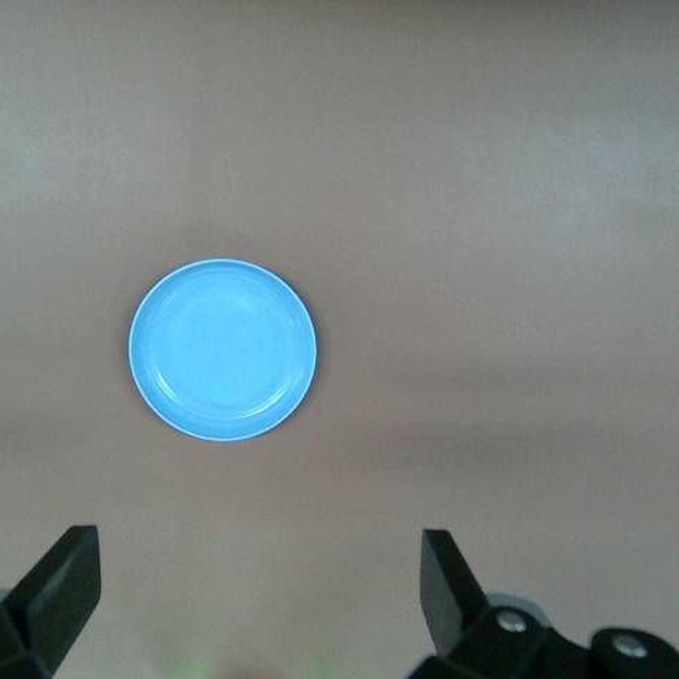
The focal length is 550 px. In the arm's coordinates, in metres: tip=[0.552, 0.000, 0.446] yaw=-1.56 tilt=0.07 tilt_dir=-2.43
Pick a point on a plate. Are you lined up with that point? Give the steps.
Plate: pixel (221, 338)
Going straight down, the gripper lands at: (269, 329)
Gap right in the image ≈ -0.052 m
Gap up in the image ≈ -0.009 m
Image right, in the arm's axes = (cos(yaw), sin(yaw)) = (cos(-1.56), sin(-1.56)) = (0.011, -1.000)
Image up, in the arm's axes = (-sin(yaw), cos(yaw)) = (1.000, 0.011)
Move = gap right · image right + gap up · image up = -0.052 · (0.011, -1.000) + (-0.009) · (1.000, 0.011) = (-0.010, 0.052) m
Goal = tip + move = (0.552, 0.000) + (-0.010, 0.052) = (0.542, 0.052) m
Length of the move = √((-0.010)² + 0.052²) = 0.053 m
Lined up (within 0.02 m)? 0.053 ≥ 0.02, so no
